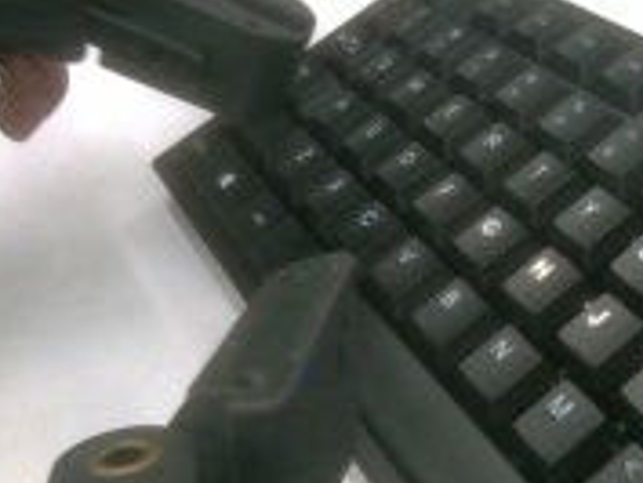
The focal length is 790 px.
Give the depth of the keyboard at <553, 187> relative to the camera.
around 18.0 centimetres
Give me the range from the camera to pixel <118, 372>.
around 23.4 centimetres
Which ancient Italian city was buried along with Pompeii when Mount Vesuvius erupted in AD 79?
Herculaneum
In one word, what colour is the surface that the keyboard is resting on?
White
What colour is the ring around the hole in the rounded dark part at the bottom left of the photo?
Gold or brass
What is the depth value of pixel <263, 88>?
around 18.4 centimetres
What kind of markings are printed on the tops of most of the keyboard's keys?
Pale letters
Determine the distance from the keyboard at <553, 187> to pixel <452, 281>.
around 3.4 centimetres
